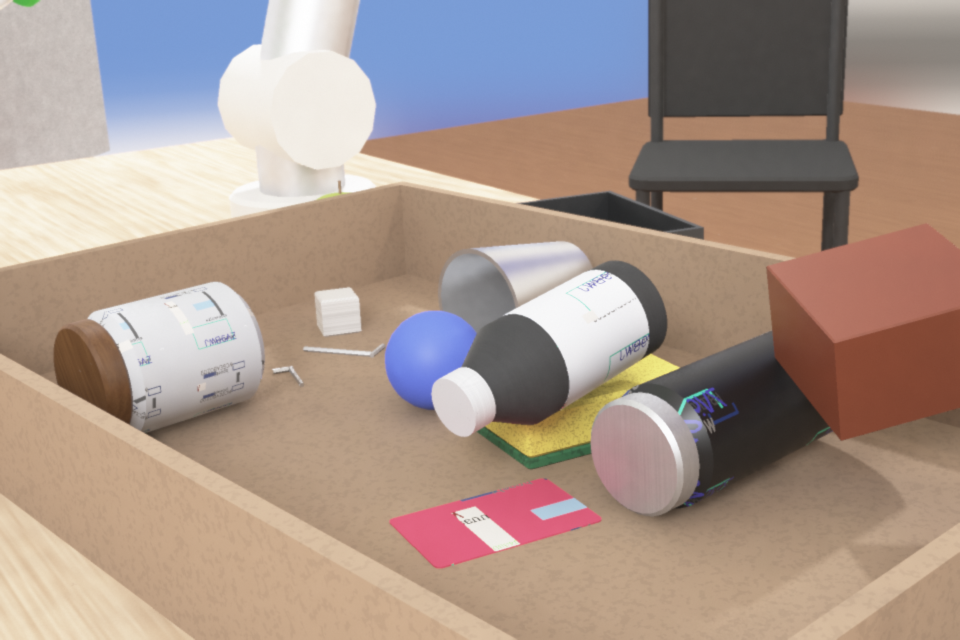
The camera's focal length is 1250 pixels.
The ball at (426, 354) appears at a camera distance of 68.7 centimeters.
The jar at (164, 356) appears at a camera distance of 67.3 centimeters.
The bottle at (554, 350) appears at a camera distance of 59.3 centimeters.
The card at (493, 522) appears at a camera distance of 58.1 centimeters.
Point (272, 197) appears at a camera distance of 114.0 centimeters.
Point (102, 625) appears at a camera distance of 51.7 centimeters.
The scene depth at point (688, 266) is 77.6 centimeters.
The front-to-back separation from point (767, 555) back to point (937, 434) is 11.4 centimeters.
